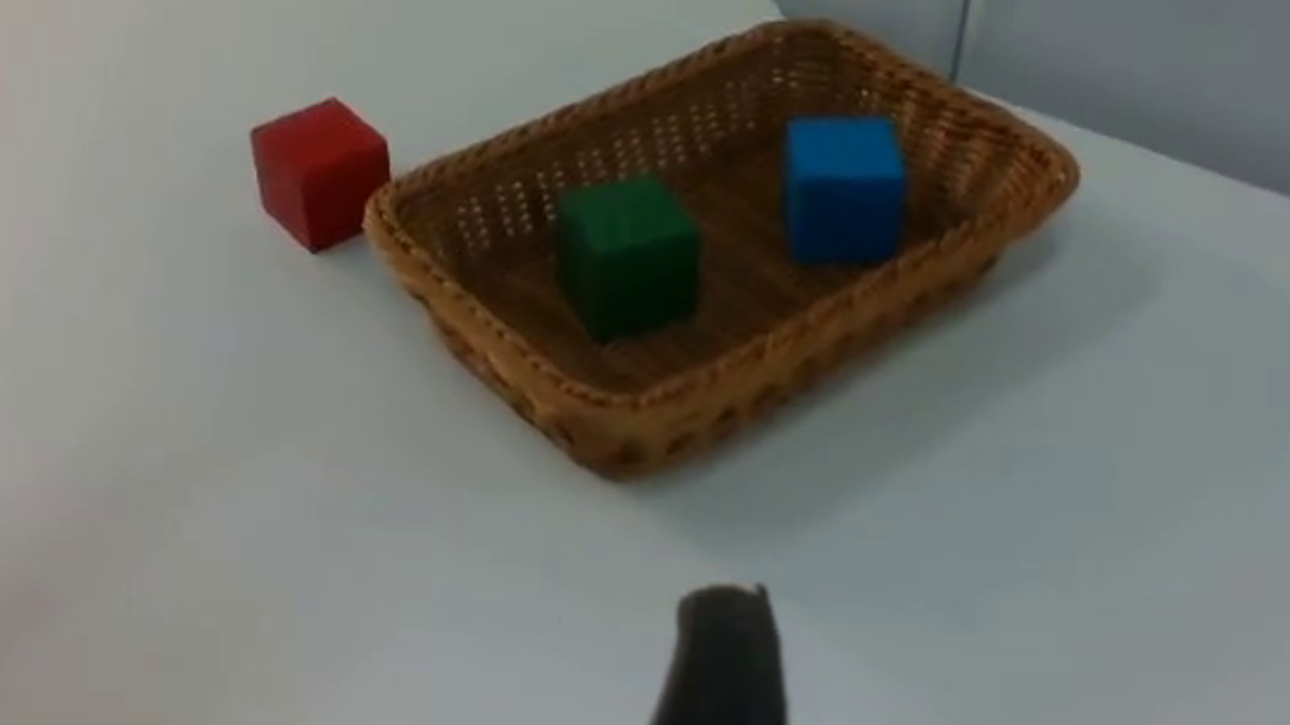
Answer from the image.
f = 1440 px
How far is the green cube from me, looking through this camera, in millimetres? 615 mm
From the image, estimate how long the basket really is. Measure in millimetres. 281 mm
Find the distance between the basket and the camera. Measure in millimetres. 542 mm
